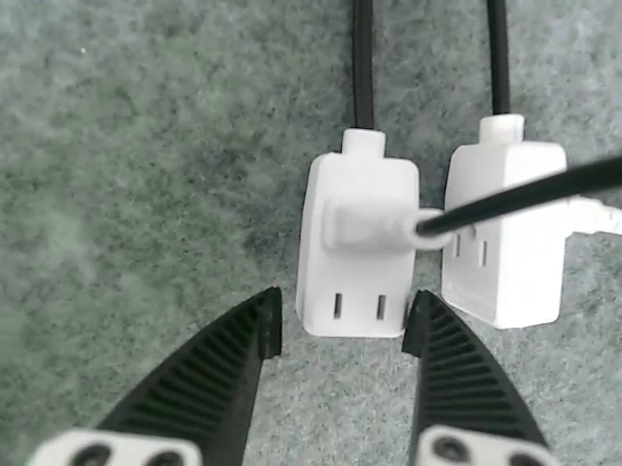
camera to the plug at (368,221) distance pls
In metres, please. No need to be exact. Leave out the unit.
0.12
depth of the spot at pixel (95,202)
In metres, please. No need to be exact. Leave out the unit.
0.12
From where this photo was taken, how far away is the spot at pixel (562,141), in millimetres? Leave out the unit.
143
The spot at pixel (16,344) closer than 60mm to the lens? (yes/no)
no
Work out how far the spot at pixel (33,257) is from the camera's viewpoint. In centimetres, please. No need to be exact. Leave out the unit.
12
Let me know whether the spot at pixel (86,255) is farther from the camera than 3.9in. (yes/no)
yes
